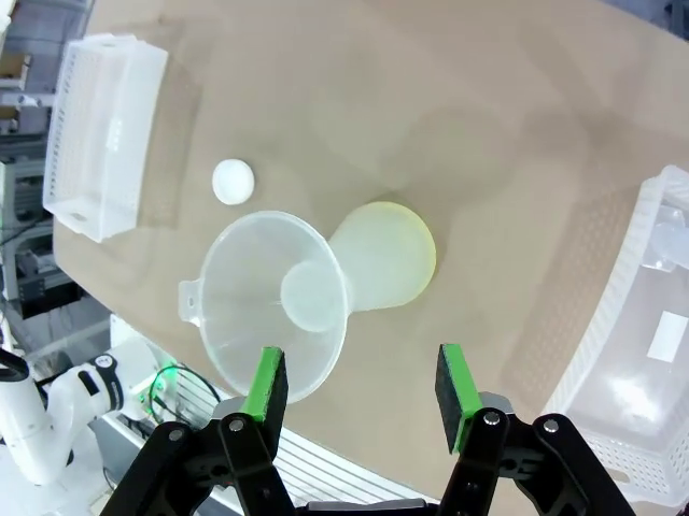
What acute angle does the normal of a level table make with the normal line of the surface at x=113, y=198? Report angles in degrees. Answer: 83
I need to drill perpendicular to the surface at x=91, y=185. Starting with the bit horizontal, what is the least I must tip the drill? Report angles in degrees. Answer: 83
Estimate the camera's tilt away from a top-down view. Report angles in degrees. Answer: 24
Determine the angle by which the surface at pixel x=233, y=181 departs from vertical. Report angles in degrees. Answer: 89
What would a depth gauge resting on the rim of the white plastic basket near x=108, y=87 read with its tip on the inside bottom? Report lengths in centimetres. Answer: 7
